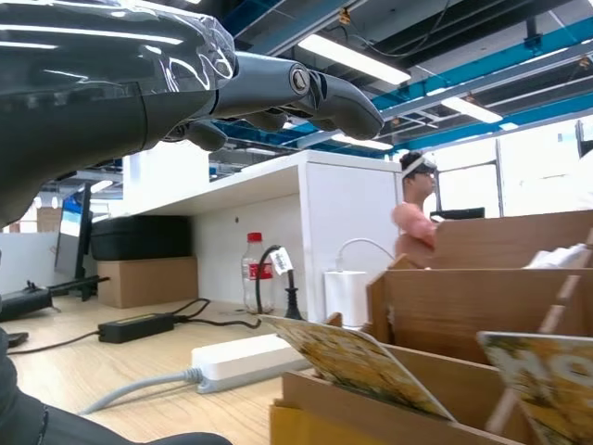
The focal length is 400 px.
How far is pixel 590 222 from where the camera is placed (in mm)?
220

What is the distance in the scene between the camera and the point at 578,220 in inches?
8.78

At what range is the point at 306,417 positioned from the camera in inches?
6.89

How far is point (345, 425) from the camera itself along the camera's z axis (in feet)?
0.521

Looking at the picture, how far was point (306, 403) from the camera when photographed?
6.92 inches

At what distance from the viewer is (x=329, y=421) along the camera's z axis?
0.165 meters

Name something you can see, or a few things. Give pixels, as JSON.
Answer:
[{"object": "organizer", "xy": [515, 278]}]

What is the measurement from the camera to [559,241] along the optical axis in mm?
229
